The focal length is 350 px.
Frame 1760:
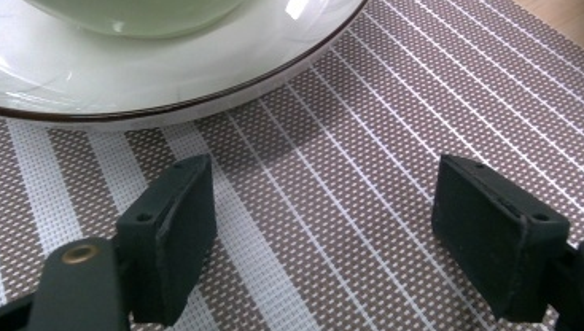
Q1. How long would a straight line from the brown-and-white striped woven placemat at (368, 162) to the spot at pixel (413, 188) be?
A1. 0.016 m.

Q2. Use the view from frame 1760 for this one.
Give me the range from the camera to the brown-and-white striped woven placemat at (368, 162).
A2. 0.115 m.

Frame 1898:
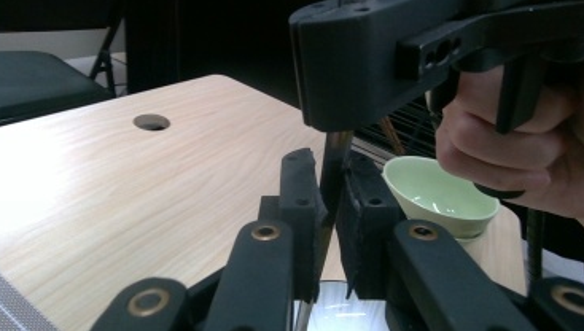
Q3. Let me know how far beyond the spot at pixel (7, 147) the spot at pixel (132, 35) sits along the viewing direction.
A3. 1.086 m.

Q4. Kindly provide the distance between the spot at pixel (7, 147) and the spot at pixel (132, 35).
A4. 1.269 m.

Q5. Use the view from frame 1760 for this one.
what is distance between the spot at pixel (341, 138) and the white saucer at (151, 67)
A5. 0.075 m.

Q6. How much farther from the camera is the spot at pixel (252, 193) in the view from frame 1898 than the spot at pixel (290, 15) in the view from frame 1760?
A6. 0.275 m.

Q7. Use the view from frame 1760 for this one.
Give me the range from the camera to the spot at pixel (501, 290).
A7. 0.068 m.

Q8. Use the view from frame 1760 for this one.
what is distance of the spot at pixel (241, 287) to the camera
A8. 0.097 m.

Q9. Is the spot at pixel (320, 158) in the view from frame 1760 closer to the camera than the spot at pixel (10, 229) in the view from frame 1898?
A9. Yes.

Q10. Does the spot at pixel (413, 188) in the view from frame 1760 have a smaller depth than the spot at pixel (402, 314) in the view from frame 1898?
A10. No.

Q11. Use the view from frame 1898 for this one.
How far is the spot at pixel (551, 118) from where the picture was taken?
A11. 0.131 m.

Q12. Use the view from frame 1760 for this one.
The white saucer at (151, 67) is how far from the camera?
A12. 0.127 m.

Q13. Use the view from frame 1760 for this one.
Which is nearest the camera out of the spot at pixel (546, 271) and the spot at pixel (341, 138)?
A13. The spot at pixel (546, 271).

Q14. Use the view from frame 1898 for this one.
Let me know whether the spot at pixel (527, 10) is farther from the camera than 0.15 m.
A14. No.

